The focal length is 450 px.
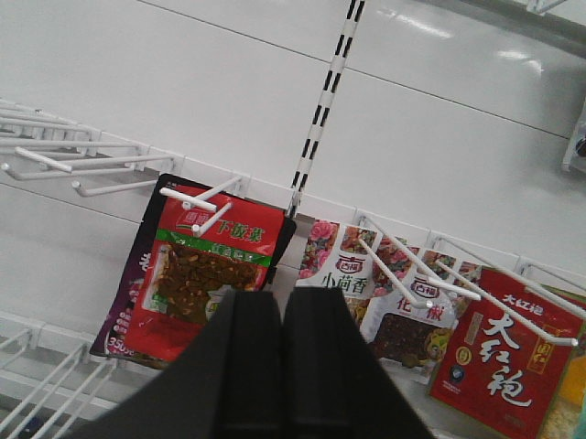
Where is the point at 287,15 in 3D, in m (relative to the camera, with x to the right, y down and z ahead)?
(0.006, -0.248, 0.608)

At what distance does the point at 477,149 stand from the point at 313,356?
0.626m

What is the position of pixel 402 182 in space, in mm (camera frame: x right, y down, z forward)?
(170, -27, 647)

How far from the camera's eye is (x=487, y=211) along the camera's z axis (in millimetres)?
658

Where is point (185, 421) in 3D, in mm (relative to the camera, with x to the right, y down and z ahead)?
(-14, 32, 66)

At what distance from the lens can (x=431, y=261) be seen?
2.009ft

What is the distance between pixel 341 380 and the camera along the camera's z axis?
0.266 ft

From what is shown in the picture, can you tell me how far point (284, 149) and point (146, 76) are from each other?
210mm

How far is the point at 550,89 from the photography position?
24.83 inches

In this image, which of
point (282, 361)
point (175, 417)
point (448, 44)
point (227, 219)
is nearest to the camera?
point (175, 417)

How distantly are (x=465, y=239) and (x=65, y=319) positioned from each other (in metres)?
0.588

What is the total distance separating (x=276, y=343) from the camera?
0.095 meters

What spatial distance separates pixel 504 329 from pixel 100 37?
26.51 inches

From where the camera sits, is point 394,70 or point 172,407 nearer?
point 172,407

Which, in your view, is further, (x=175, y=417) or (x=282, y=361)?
(x=282, y=361)

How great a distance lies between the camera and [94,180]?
0.608 metres

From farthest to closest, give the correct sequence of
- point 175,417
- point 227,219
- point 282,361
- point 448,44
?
point 448,44 > point 227,219 > point 282,361 > point 175,417

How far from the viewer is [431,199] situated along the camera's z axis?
2.141ft

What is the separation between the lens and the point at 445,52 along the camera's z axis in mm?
618

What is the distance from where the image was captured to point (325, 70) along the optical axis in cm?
62.1

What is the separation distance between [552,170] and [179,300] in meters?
0.543

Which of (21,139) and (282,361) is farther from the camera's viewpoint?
(21,139)

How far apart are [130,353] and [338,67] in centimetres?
46.1
